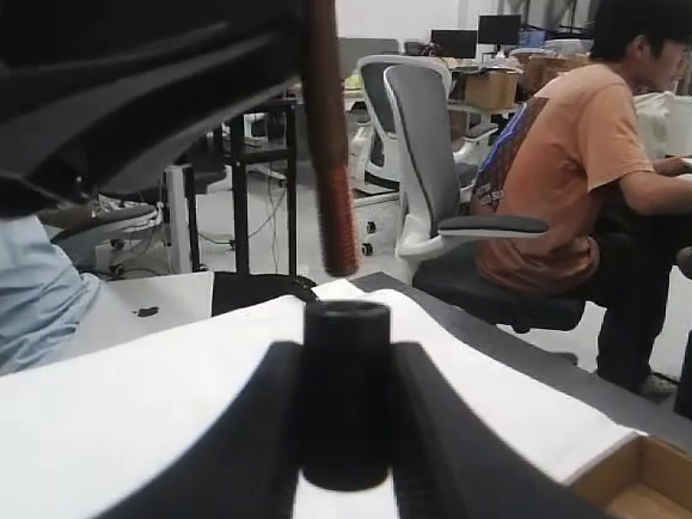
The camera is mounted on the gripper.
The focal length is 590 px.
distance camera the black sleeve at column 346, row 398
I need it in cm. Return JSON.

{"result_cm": 11.1}

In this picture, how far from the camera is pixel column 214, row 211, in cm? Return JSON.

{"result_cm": 344.5}

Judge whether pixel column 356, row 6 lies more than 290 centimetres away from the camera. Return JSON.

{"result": true}

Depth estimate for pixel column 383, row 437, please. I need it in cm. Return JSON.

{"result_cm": 11.4}

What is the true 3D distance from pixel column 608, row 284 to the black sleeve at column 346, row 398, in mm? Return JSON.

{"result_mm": 1567}

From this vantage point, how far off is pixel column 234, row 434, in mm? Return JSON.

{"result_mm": 83}

